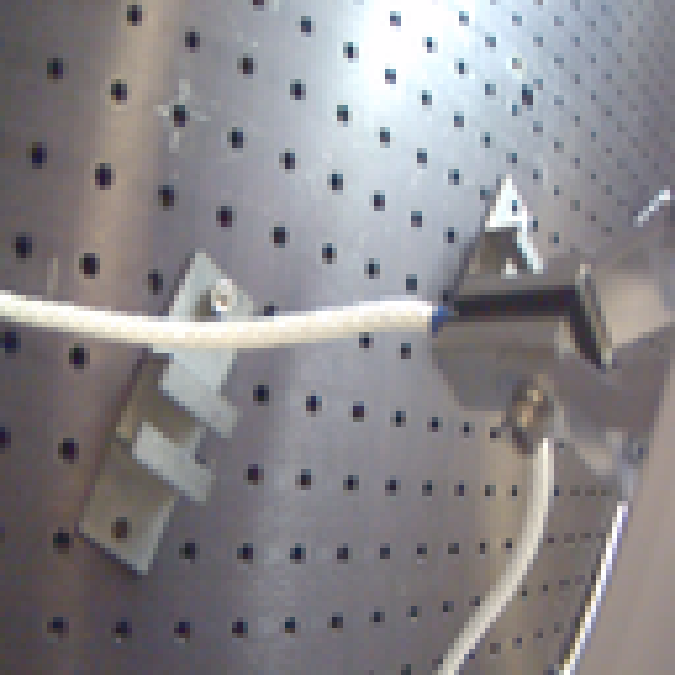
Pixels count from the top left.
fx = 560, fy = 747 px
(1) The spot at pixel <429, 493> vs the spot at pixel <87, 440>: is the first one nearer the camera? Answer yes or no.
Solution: no
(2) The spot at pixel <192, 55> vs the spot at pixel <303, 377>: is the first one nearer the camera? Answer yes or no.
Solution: yes
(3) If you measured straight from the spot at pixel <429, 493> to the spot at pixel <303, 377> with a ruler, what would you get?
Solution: 9.0 centimetres
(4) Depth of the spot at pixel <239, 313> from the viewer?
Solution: 20.9 centimetres
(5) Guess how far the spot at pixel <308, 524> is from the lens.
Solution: 23.1 centimetres
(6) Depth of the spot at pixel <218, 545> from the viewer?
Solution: 20.7 centimetres
